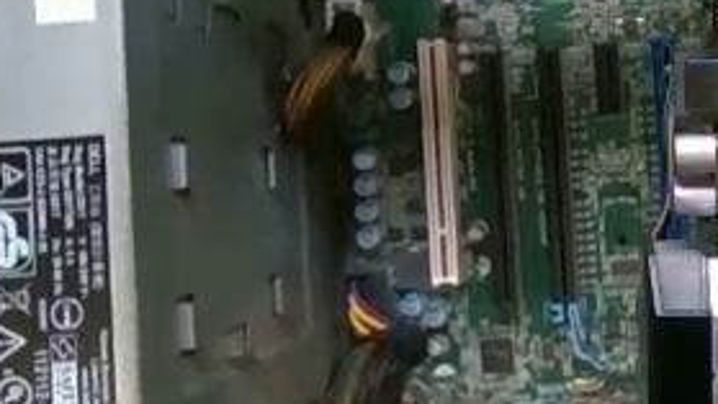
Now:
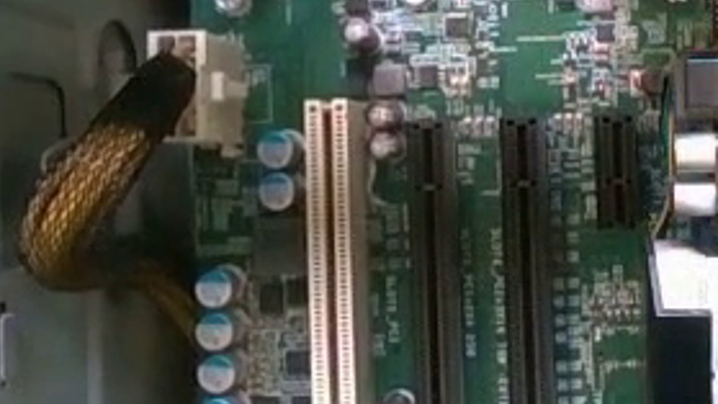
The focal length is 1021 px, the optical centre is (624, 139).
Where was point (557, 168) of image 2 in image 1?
[572, 81]
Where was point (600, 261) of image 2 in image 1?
[601, 137]
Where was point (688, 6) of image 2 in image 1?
out of view
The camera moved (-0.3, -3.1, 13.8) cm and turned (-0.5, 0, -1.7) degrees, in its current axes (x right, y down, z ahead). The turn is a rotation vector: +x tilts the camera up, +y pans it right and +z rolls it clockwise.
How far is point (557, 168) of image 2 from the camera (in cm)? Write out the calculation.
Match in image 1: (572, 81)
Lens distortion: small
Without the rotation = (572, 81) rotated by (0.5, 0, 1.7) degrees = (574, 71)
Disparity in y = 71 - 168 = -97 px
Pixels from centre = 71 - 139 = -68 px
Depth = (focal length * move down - pixels from centre * move ahead) / disparity = (1021 * (-3.1) - (-68) * 13.8) / (-97) = (-3165.1 - (-938.4)) / (-97) = -2226.7 / (-97) = 23.0 cm
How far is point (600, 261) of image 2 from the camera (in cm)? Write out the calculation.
Match in image 1: (601, 137)
Lens distortion: small
Without the rotation = (601, 137) rotated by (0.5, 0, 1.7) degrees = (601, 127)
Disparity in y = 127 - 261 = -134 px
Pixels from centre = 127 - 139 = -12 px
Depth = (focal length * move down - pixels from centre * move ahead) / disparity = (1021 * (-3.1) - (-12) * 13.8) / (-134) = (-3165.1 - (-165.6)) / (-134) = -2999.5 / (-134) = 22.4 cm
